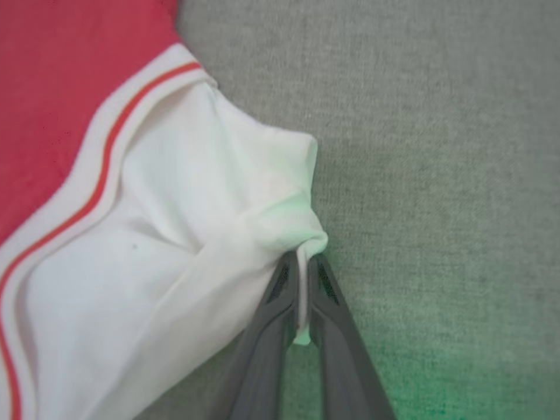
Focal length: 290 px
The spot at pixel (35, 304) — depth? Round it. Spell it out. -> nine centimetres
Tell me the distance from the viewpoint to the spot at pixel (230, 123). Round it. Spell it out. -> ten centimetres
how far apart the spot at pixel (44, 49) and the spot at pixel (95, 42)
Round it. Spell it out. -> two centimetres
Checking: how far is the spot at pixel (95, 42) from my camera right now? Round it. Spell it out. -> eleven centimetres
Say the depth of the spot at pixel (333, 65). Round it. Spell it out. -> eleven centimetres
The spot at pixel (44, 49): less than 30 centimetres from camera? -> yes
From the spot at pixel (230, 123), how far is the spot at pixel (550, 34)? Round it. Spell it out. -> fifteen centimetres
